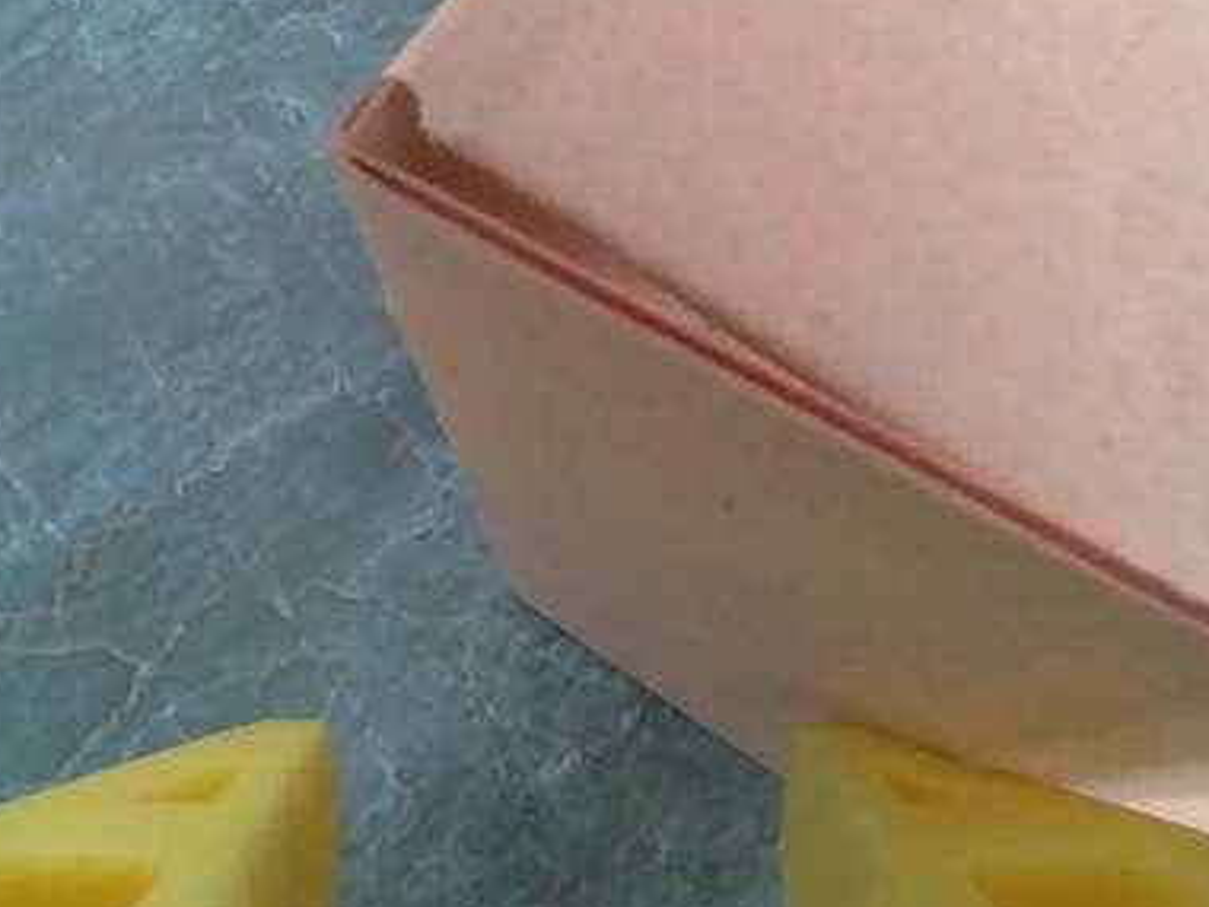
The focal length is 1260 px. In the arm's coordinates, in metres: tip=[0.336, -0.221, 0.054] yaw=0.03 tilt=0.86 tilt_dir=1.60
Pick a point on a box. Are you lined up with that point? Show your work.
Box: pixel (1070, 30)
Going straight down, the gripper lands at: (567, 805)
Offset right in the image ≈ 0.028 m
Offset up in the image ≈ 0.036 m
Image right, in the arm's axes = (cos(yaw), sin(yaw)) = (cos(0.03), sin(0.03)) = (1.000, 0.030)
Image up, in the arm's axes = (-sin(yaw), cos(yaw)) = (-0.030, 1.000)
Move = offset right × image right + offset up × image up = 0.028 × (1.000, 0.030) + 0.036 × (-0.030, 1.000) = (0.027, 0.037) m
New position = tip + move = (0.336, -0.221) + (0.027, 0.037) = (0.363, -0.184) m
Distance to move = √(0.027² + 0.037²) = 0.046 m
Lined up (within 0.02 m)? 0.046 ≥ 0.02, so no
